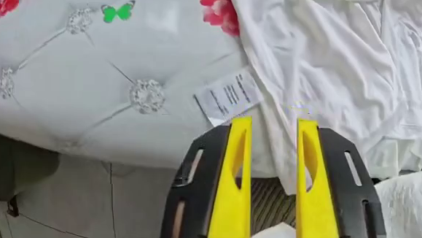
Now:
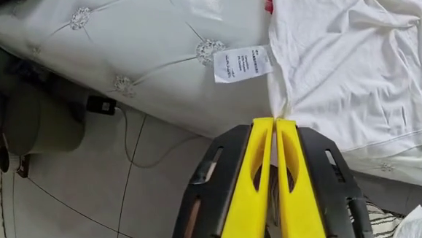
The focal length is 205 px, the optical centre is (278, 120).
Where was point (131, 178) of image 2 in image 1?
[114, 189]
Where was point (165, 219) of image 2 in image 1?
[156, 221]
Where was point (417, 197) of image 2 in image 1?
hidden
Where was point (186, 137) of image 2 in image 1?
hidden
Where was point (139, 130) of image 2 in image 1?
hidden
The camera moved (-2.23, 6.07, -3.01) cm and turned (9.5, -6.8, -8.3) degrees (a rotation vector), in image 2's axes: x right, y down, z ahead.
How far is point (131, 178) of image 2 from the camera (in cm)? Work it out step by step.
Match in image 1: (114, 189)
Lens distortion: too large to triangulate
Depth by eye ≈ 76.7 cm
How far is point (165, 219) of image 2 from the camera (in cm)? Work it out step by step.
Match in image 1: (156, 221)
Lens distortion: too large to triangulate
Depth by eye ≈ 78.9 cm
